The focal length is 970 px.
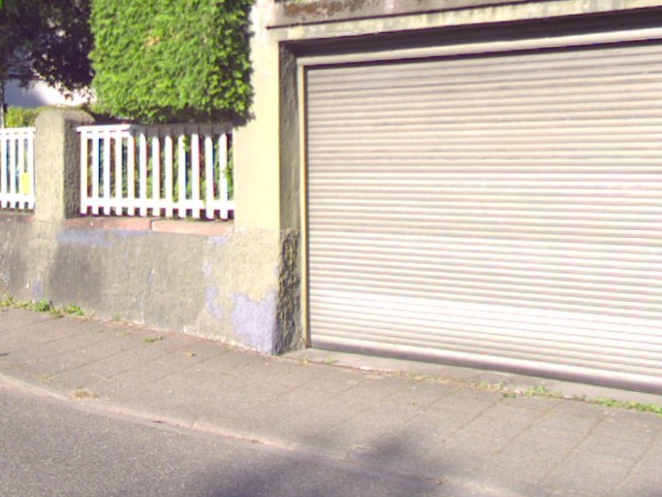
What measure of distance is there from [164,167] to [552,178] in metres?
3.26

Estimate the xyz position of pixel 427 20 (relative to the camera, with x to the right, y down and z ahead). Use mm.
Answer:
(663, -1545, 6950)

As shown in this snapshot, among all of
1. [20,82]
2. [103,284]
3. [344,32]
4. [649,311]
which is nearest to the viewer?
[649,311]

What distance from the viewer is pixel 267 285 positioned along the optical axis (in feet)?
25.1

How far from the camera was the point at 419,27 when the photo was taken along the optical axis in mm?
6926

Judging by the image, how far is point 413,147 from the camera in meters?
7.45

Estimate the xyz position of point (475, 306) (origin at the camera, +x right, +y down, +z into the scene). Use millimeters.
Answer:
(975, 382, 7317)

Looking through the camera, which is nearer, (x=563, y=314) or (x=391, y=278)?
(x=563, y=314)

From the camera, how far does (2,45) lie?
17037 mm

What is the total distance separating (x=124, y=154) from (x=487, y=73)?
336cm

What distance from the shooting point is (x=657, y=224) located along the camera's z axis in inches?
264

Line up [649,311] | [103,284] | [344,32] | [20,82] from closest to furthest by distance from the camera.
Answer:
1. [649,311]
2. [344,32]
3. [103,284]
4. [20,82]

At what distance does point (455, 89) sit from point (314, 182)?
1.31 meters

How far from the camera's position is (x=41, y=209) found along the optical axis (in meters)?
8.86

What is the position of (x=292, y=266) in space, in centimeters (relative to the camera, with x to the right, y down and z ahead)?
(-31, 14, 772)

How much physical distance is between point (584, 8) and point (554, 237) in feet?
4.94

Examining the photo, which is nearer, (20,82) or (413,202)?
(413,202)

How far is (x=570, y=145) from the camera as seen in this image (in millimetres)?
6976

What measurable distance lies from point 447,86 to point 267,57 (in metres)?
1.38

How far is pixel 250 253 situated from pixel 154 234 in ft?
3.34

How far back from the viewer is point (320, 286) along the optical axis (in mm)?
7862

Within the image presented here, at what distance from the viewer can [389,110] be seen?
7509mm
